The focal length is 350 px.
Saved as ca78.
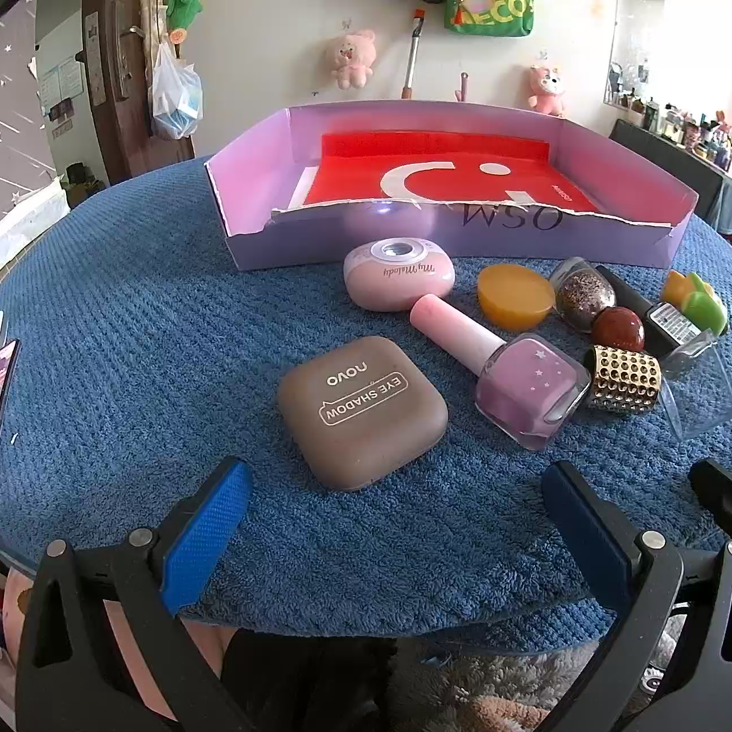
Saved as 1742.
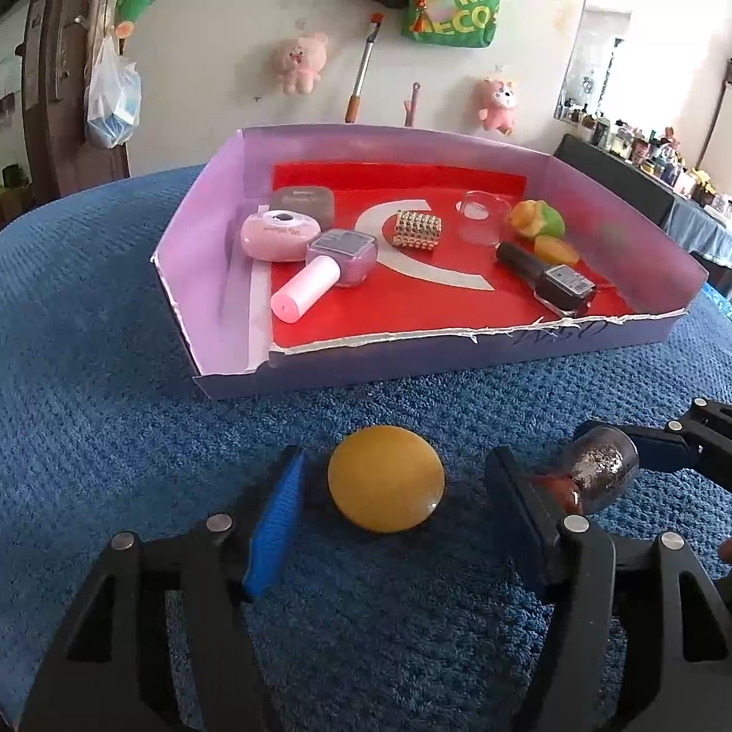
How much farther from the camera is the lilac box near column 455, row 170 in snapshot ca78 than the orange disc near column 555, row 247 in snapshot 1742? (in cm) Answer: 6.7cm.
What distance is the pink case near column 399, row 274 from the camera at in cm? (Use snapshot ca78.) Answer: 14.8cm.
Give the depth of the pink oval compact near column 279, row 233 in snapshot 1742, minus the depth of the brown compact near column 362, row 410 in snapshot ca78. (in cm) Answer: 7.9cm.
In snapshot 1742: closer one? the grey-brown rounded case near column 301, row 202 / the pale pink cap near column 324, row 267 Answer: The pale pink cap.
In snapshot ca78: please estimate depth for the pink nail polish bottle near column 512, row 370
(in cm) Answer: 11.7cm.
